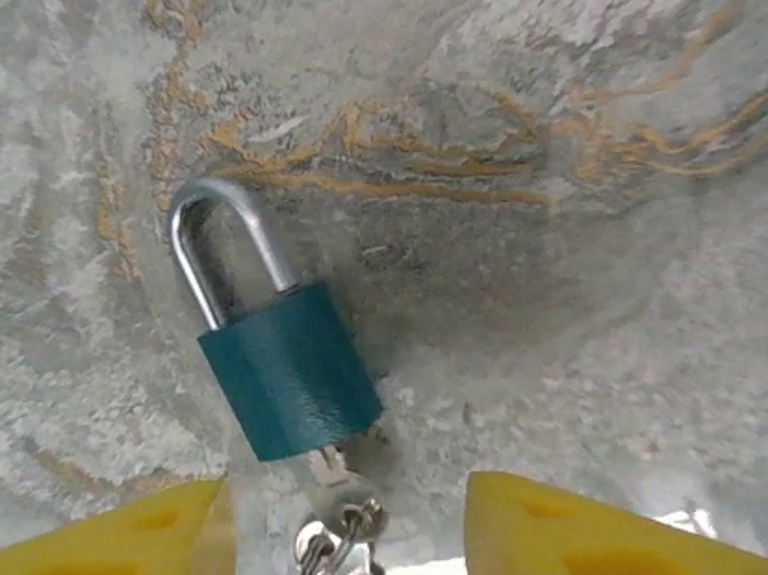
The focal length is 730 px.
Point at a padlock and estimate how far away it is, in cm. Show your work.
Pixel: (288, 366)
Opposite edges: (196, 180), (326, 445)
Span in the image = √((326 - 196)² + (445 - 180)²) = 295 px
Physical span ≈ 5.0 cm
Distance = focal length × physical span / span in the image = 730 × 5.0 / 295 = 12.4 cm
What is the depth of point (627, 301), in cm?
11.8
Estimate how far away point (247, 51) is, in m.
0.123
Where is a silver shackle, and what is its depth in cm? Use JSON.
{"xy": [201, 191], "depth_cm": 12.7}
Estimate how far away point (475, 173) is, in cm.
12.0
